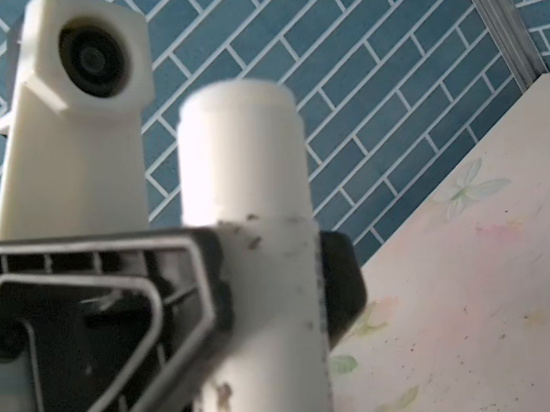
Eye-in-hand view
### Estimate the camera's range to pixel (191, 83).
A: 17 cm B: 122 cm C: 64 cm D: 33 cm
C

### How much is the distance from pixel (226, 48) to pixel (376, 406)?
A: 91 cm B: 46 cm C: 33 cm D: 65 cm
B

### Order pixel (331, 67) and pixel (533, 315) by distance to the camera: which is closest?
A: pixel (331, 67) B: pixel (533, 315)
B

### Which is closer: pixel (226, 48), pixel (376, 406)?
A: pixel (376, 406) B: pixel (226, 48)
A

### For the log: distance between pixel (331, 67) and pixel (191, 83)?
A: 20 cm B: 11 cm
A

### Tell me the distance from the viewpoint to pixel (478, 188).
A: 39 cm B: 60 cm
B

